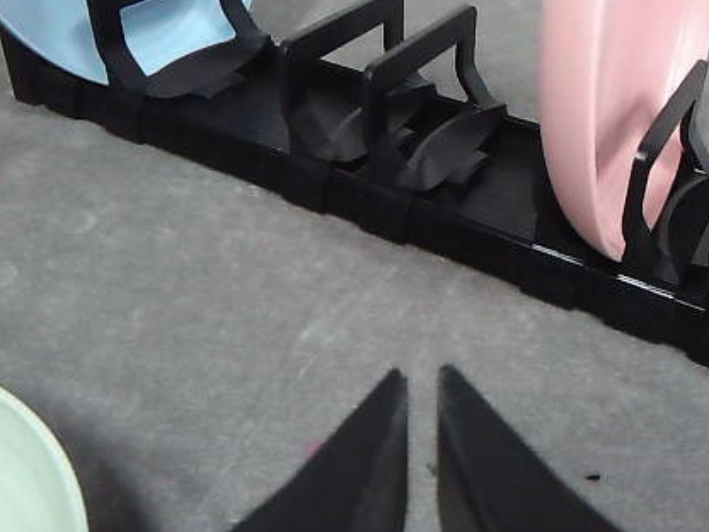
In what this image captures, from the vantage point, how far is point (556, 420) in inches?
10.67

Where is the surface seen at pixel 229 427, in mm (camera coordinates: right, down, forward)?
(-42, 54, 268)

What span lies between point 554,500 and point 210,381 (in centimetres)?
21.5

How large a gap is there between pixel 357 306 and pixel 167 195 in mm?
120

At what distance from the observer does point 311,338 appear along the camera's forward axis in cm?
30.3

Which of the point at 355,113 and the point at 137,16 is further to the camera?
the point at 137,16

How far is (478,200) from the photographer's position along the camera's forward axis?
1.206 ft

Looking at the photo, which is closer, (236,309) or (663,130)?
(663,130)

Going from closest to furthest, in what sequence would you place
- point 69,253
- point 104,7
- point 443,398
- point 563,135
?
point 443,398
point 563,135
point 69,253
point 104,7

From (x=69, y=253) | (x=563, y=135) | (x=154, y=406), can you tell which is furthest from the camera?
(x=69, y=253)

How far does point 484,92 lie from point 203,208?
16.1 cm

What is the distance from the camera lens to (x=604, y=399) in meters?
0.278

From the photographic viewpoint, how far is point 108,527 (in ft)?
0.784

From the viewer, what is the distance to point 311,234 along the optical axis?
0.356 m

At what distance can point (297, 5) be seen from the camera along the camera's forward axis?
1.929ft

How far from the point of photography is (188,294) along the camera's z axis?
0.322m

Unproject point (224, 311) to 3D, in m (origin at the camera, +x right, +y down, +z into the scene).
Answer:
(-0.051, 0.018, 0.314)

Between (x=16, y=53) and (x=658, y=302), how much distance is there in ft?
1.169

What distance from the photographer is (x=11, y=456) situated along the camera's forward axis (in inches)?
9.38

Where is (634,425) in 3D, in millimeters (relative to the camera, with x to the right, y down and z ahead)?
(98, 56, 269)

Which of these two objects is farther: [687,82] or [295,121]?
[295,121]

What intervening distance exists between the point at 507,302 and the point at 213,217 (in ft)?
0.465

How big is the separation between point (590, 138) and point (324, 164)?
149 mm
